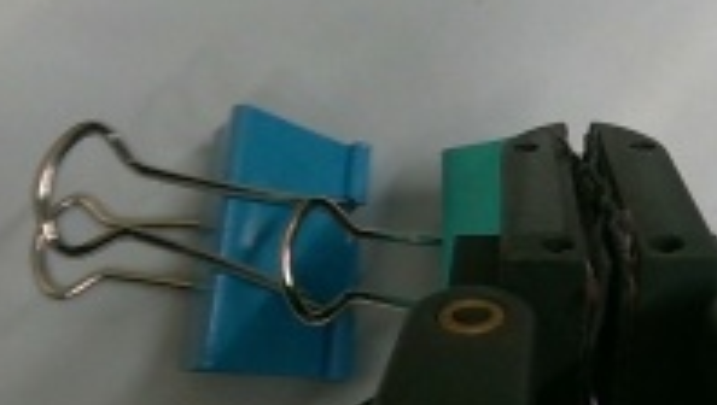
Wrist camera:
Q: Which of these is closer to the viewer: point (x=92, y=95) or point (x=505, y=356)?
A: Point (x=505, y=356).
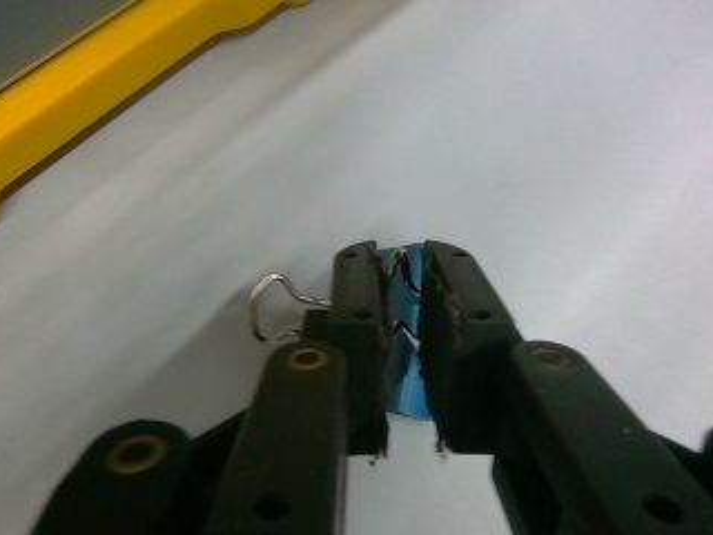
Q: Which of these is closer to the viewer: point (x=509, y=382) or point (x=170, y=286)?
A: Point (x=509, y=382).
